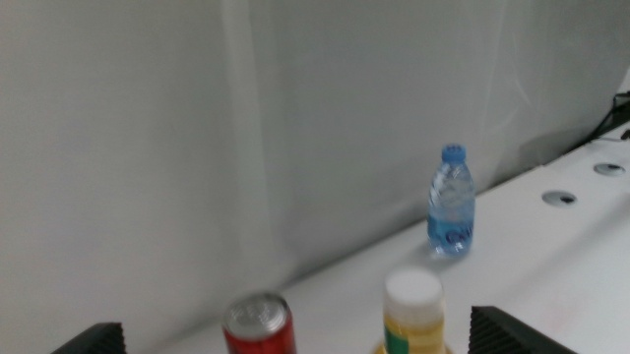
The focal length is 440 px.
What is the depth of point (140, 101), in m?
0.41
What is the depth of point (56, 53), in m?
0.35
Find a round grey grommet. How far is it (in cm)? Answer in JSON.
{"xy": [558, 198], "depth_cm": 66.3}
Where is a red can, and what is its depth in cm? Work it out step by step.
Pixel: (257, 319)
Endpoints: (222, 323), (291, 323)
Apparent size = 291 - 222 = 69 px
True size ≈ 6.0 cm
Distance from the camera = focal length · true size / apparent size = 440 · 6.0 / 69 = 38.3 cm
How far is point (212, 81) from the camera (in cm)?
43.3
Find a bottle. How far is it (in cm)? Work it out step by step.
Pixel: (451, 193)
Endpoints: (449, 255), (454, 144)
Apparent size = √((454 - 449)² + (255 - 144)²) = 111 px
True size ≈ 14.8 cm
Distance from the camera = focal length · true size / apparent size = 440 · 14.8 / 111 = 58.7 cm
